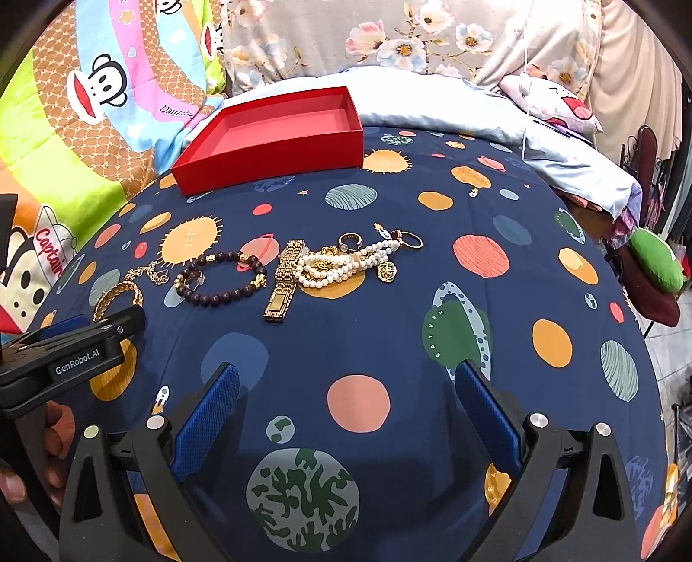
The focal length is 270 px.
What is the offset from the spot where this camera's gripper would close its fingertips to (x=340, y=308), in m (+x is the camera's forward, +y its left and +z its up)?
(0.031, 0.006, 0.026)

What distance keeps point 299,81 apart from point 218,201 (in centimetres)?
99.1

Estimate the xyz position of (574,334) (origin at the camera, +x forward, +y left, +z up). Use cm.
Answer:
(13.2, -15.4, -3.0)

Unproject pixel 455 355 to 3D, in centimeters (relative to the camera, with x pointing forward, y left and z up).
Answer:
(13.4, -5.8, -3.5)

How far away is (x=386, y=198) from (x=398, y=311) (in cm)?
13.4

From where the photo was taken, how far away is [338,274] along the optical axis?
17.0 cm

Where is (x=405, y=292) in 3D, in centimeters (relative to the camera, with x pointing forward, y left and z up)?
(16.5, -3.6, -0.1)

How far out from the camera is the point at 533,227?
0.212m

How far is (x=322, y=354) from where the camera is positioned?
14.0 centimetres

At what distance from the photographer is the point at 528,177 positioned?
0.987 feet

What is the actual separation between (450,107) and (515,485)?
0.677m

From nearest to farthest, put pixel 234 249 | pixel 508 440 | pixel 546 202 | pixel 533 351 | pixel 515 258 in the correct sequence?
pixel 508 440, pixel 533 351, pixel 515 258, pixel 234 249, pixel 546 202

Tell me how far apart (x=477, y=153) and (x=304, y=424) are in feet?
1.415

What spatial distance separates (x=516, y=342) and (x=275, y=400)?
139 millimetres

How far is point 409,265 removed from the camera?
181mm

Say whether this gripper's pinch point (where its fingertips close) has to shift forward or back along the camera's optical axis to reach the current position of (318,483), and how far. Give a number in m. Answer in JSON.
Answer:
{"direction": "back", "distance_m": 0.034}

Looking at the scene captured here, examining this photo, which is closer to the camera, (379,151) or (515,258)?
(515,258)

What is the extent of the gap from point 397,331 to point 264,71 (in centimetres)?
137.1

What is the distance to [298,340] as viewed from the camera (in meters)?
0.146

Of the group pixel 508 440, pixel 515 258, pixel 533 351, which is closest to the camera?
pixel 508 440

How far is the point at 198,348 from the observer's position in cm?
14.4

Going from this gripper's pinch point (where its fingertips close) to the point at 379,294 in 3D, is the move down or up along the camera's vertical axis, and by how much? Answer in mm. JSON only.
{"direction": "up", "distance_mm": 34}

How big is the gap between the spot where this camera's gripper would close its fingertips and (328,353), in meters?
0.016

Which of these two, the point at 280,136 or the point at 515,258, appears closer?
the point at 515,258

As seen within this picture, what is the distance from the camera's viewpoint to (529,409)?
10.7 cm

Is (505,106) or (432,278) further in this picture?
(505,106)

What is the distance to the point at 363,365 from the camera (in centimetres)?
13.4
